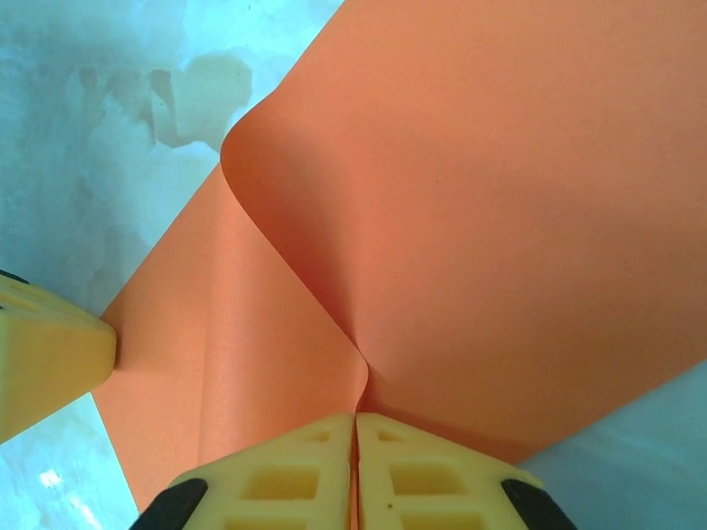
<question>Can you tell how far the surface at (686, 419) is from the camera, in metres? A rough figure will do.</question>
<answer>around 0.07 m</answer>
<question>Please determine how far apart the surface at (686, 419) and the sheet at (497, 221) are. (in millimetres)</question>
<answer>around 43 mm</answer>
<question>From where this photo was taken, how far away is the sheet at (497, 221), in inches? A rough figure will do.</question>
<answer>around 3 in</answer>
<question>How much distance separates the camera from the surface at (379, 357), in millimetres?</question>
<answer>around 90 mm</answer>
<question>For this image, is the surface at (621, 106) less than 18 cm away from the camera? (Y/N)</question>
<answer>Y</answer>
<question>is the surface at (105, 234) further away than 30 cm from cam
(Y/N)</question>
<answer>N</answer>
